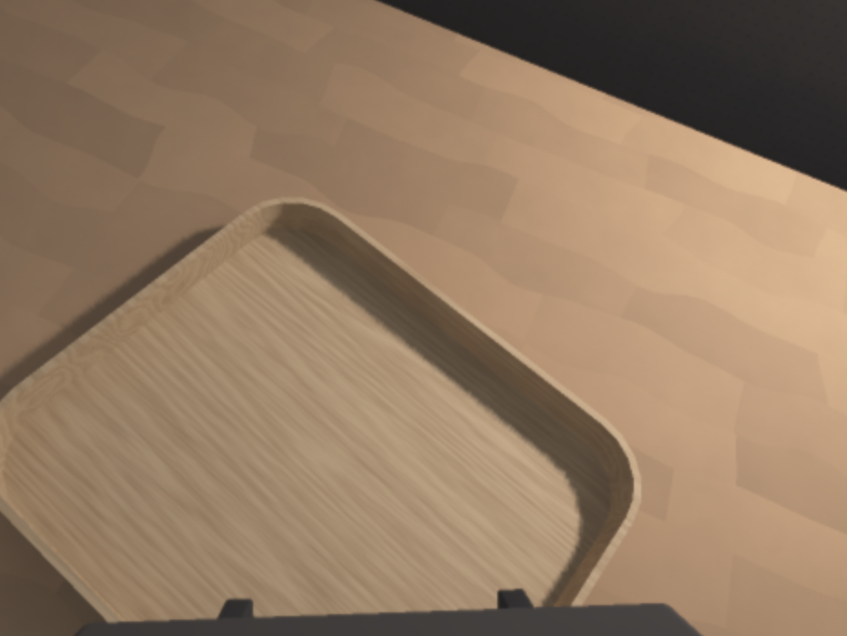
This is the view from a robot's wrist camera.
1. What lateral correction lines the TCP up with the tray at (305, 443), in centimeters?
I'd say 3.8 centimeters to the left.
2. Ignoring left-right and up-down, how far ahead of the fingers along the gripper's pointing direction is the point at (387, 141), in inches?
About 14.7 inches, forward only.
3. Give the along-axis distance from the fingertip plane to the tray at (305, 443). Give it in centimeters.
23.6 centimeters or so.
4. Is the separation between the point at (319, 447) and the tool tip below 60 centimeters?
yes
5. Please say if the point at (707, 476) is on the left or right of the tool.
I'm going with right.
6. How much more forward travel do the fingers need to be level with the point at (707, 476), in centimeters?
Approximately 26.9 centimeters.
